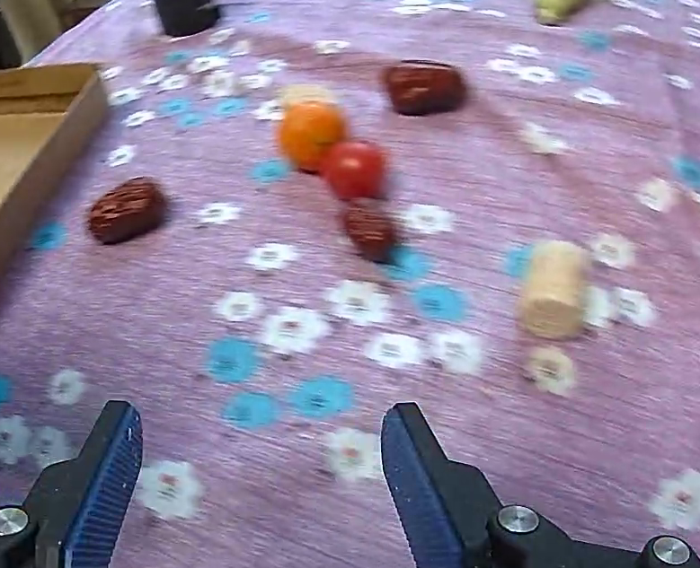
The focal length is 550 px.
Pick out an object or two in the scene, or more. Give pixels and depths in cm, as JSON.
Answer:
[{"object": "pale chunk", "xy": [554, 289], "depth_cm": 19.6}]

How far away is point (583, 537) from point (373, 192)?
0.174m

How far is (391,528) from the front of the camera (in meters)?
0.169

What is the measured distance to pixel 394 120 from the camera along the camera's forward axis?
0.995 ft

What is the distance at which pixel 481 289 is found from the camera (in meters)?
0.229

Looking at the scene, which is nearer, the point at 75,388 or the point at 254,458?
the point at 254,458

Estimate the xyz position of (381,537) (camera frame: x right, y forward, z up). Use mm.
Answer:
(13, 168, -82)

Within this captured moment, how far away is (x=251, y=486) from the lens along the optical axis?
0.591 ft

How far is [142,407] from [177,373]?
0.066ft

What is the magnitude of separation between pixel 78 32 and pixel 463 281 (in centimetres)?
45.9

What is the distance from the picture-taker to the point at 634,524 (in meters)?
0.159

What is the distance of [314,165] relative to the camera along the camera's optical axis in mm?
276

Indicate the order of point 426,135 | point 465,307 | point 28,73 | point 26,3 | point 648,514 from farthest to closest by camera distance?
point 26,3
point 28,73
point 426,135
point 465,307
point 648,514

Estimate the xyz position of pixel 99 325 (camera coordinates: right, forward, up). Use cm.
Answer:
(-11.3, 23.2, -1.9)

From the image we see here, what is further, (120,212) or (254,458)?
(120,212)

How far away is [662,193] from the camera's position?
0.818 ft

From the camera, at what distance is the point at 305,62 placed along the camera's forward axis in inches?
14.06

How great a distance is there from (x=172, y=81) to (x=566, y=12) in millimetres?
314
